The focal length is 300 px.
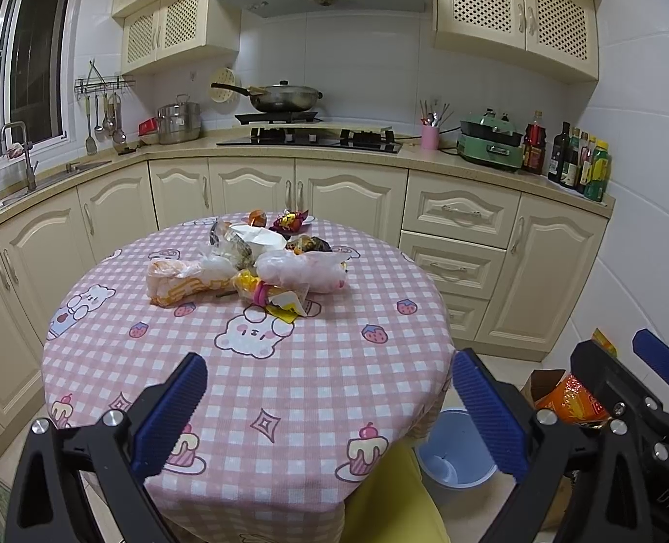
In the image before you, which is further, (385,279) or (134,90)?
(134,90)

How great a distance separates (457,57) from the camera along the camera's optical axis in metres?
1.09

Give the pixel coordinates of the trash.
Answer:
(251, 287)

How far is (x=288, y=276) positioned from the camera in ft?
1.06

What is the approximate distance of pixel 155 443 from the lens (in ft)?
0.21

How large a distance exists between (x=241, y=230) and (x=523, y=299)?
109.7 cm

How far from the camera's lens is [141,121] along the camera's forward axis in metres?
1.57

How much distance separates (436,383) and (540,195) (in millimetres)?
898

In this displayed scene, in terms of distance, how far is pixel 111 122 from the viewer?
131.5 centimetres

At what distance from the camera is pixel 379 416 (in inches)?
9.02

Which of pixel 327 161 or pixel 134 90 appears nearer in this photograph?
pixel 327 161

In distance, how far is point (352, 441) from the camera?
208 mm

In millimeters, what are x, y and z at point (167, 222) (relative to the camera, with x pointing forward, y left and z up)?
(1344, 847, 248)

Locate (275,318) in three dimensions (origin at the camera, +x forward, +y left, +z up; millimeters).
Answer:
(336, 68, -54)

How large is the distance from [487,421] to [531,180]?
1.11 metres

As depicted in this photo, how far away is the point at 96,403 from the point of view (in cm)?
19.8

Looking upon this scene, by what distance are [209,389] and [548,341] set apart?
1.37 meters

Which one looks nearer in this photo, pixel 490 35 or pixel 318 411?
pixel 318 411
